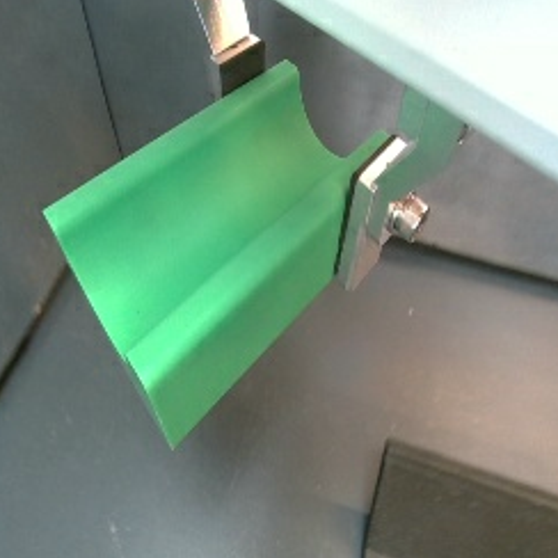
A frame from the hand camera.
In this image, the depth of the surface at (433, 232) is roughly 9.6 in.
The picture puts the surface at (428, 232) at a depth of 9.6 in.
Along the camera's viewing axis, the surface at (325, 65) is 9.6 in out.
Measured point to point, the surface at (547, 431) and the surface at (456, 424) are 2.0 in apart.
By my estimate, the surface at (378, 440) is 7.7 in from the camera.
